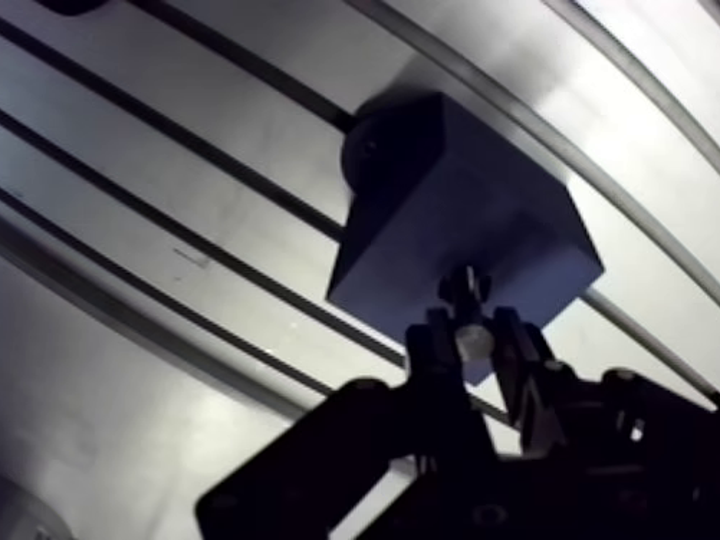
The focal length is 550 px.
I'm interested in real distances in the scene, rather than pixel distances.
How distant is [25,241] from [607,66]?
1.104 feet

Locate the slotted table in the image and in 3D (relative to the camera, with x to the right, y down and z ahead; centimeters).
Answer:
[657, 135], at (13.6, -6.2, 22.2)

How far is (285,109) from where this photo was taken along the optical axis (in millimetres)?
239

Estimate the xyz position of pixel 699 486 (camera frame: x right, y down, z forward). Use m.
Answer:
(0.074, 0.047, 0.097)

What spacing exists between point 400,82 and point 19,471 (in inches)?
19.72

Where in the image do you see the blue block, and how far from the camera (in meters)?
[450, 201], 0.177 meters

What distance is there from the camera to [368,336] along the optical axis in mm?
310

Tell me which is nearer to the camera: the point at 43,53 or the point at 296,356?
the point at 43,53

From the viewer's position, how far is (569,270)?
0.19 metres

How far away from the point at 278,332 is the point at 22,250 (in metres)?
0.17

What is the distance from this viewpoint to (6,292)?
12.06 inches

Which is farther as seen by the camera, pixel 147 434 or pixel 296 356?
pixel 147 434

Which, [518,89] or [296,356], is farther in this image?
[296,356]

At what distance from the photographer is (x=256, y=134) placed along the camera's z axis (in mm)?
247

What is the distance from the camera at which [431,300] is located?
200mm

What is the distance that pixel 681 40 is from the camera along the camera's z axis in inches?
7.67

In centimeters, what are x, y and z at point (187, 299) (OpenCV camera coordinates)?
(-9.9, 1.7, 30.7)

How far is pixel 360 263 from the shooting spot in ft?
0.64

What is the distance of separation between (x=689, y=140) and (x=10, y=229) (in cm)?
38.4
